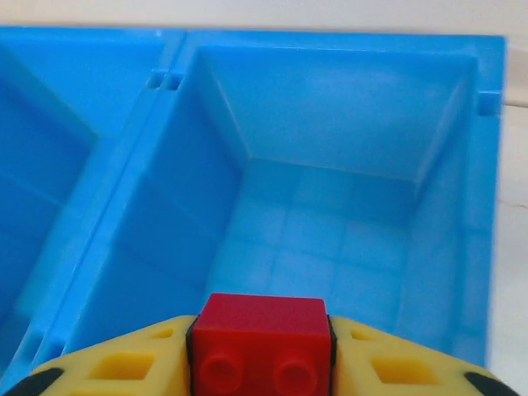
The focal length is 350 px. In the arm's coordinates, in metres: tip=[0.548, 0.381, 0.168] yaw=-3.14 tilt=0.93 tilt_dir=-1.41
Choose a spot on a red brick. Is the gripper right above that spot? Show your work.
Red brick: pixel (259, 350)
Going straight down, the gripper lands at: (261, 333)
Offset right in the picture ≈ 0.003 m
Offset up in the picture ≈ -0.005 m
Picture right, in the arm's axes = (cos(yaw), sin(yaw)) = (cos(-3.14), sin(-3.14)) = (-1.000, -0.002)
Picture up, in the arm's axes = (-sin(yaw), cos(yaw)) = (0.002, -1.000)
Move = offset right * picture right + offset up * picture up = 0.003 * (-1.000, -0.002) + (-0.005) * (0.002, -1.000) = (-0.003, 0.005) m
Target = tip + move = (0.548, 0.381) + (-0.003, 0.005) = (0.545, 0.386) m
Distance to move = sqrt((-0.003)^2 + 0.005^2) = 0.006 m
Lined up (within 0.02 m)? 0.006 < 0.02, so yes
